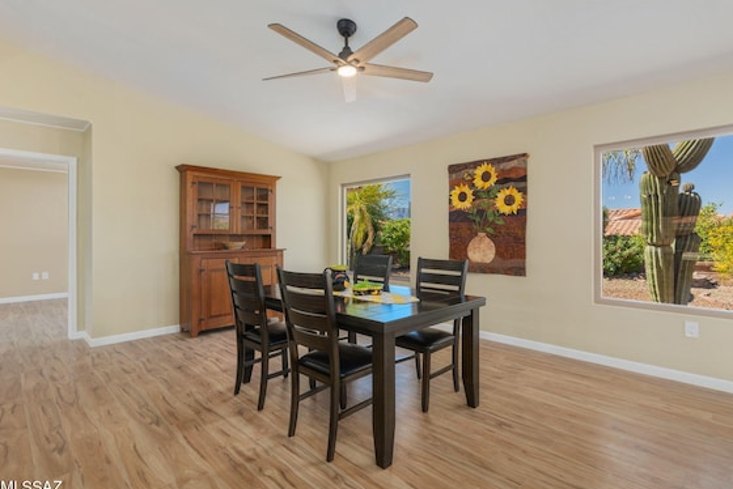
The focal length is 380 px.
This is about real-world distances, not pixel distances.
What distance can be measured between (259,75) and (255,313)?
2329 millimetres

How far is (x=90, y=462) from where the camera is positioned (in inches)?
81.3

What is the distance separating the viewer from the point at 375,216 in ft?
18.6

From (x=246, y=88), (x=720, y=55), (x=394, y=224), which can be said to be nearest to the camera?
(x=720, y=55)

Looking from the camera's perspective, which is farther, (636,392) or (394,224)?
(394,224)

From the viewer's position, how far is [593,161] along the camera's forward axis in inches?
136

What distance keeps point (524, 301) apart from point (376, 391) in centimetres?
249

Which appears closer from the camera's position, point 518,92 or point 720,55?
point 720,55

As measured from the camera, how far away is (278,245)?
18.2 feet

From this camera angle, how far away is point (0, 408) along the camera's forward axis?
267cm

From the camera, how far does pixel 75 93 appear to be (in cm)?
396

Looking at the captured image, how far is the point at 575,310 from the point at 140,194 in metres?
4.77

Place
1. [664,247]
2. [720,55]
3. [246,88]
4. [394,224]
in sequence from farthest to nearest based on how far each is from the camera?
[394,224]
[246,88]
[664,247]
[720,55]

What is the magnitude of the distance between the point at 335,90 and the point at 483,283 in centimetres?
259

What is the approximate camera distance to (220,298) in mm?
4537

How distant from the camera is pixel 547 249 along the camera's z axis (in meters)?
3.77

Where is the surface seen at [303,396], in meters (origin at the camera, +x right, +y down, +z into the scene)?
(-0.37, 0.89, 2.27)

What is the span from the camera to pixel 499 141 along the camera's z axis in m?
4.10

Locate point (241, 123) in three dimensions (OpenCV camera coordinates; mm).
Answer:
(-1627, -1582, 4936)

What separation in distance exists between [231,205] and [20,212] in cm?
443

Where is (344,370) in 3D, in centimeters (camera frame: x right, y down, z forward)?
(-12, 70, 214)

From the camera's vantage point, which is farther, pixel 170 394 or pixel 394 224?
pixel 394 224

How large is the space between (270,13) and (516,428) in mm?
3259
